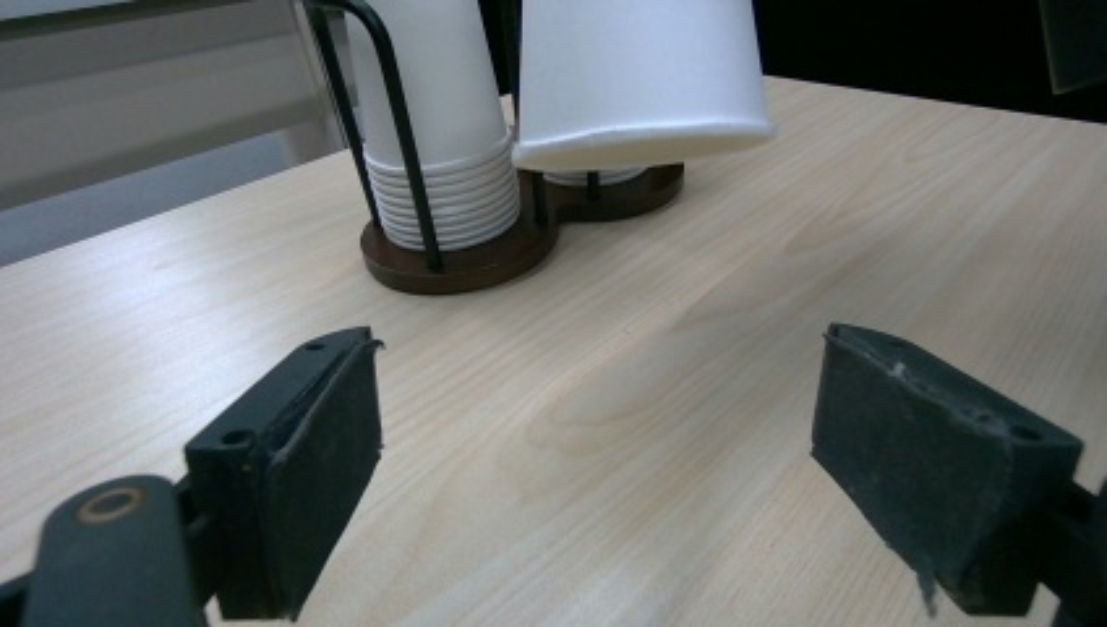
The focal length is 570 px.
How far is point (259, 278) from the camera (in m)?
0.302
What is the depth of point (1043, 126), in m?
0.381
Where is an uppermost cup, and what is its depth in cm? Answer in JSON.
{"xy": [640, 74], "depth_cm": 14.0}
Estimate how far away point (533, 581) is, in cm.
15.4
